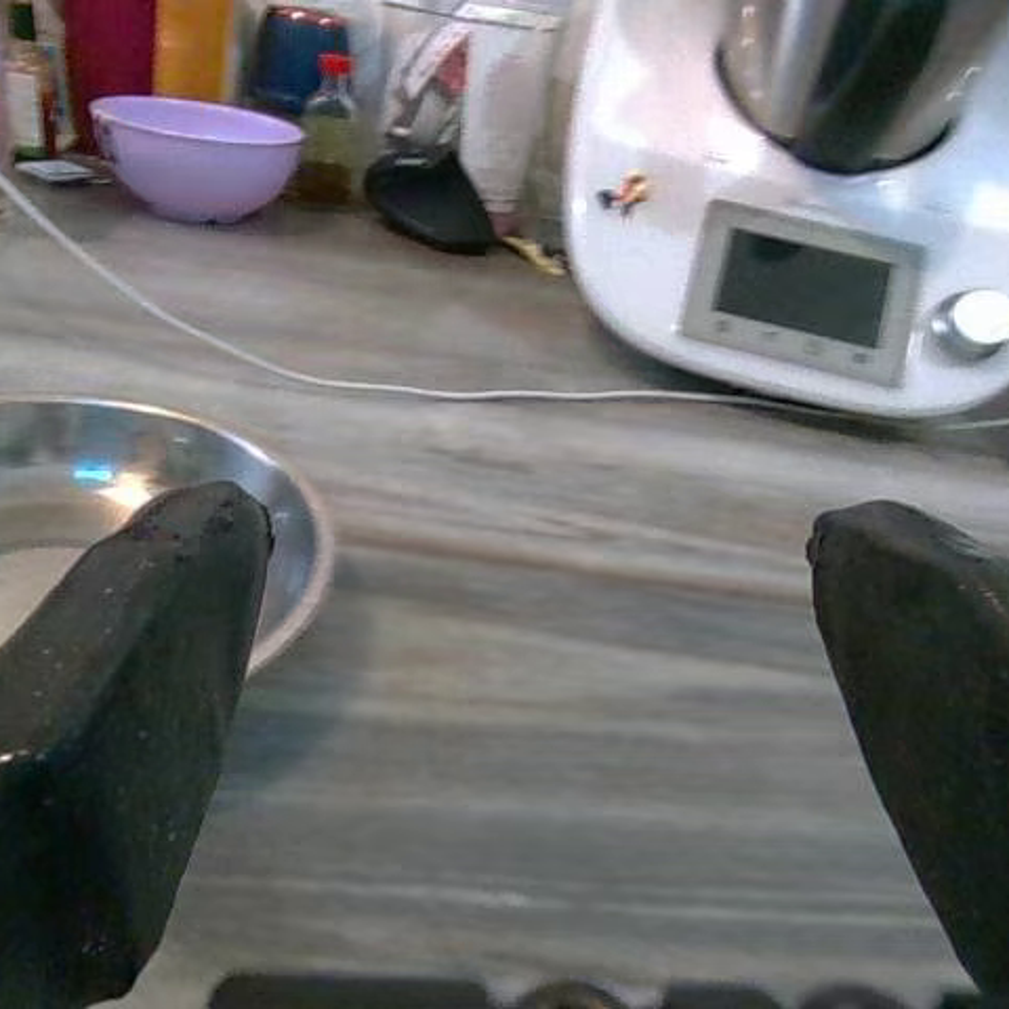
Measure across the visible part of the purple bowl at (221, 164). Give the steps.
Real size ≈ 11.9 cm
Edges: (104, 150), (290, 173)
Apparent size = sqrt((290 - 104)^2 + (173 - 150)^2) = 187 px
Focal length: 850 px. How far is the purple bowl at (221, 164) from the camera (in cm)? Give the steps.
Distance = focal length * real size / apparent size = 850 * 11.9 / 187 = 54.1 cm
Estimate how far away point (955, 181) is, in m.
0.471
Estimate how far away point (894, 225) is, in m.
0.467
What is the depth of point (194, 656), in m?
0.076
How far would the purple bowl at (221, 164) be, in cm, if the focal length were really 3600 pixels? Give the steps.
Distance = focal length * real size / apparent size = 3600 * 11.9 / 187 = 229.1 cm
